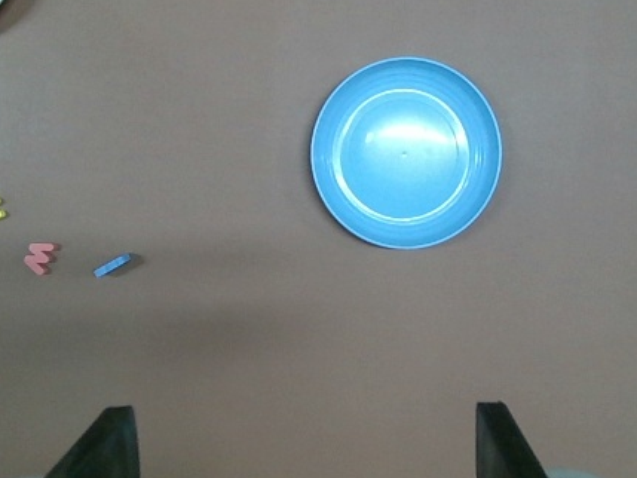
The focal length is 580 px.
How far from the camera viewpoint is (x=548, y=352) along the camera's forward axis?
631 mm

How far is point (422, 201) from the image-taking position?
607mm

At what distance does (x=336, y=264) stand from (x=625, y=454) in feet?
1.292

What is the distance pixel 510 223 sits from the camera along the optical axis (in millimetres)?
615

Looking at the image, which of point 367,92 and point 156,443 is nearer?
point 367,92

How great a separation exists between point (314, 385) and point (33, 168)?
37.8 cm

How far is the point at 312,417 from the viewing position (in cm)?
64.3

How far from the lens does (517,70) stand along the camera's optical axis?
0.595m

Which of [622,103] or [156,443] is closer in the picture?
[622,103]

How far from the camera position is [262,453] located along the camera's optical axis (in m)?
0.648

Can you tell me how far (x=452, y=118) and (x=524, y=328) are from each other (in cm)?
24.5

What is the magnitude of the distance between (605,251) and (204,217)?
0.438m

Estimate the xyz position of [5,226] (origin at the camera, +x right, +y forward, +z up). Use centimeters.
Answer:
(-33.2, 62.3, 1.4)

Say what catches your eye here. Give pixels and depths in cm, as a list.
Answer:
- blue plate (407,153): 60.2 cm

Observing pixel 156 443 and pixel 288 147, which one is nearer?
pixel 288 147

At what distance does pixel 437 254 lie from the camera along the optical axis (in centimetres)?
62.0

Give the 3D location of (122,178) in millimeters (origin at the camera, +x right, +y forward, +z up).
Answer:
(-207, 615, 64)

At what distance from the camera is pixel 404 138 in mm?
600
